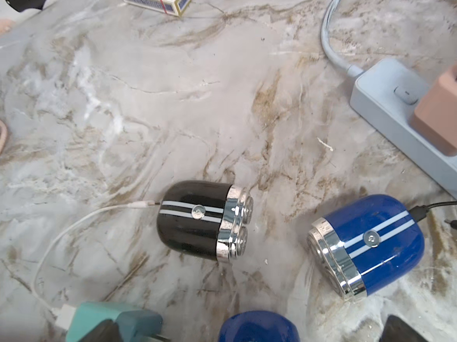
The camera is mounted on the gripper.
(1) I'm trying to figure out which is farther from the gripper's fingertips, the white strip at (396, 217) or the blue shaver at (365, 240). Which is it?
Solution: The white strip
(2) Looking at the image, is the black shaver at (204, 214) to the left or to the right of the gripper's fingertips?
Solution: Left
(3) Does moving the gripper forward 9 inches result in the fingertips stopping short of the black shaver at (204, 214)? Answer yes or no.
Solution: No
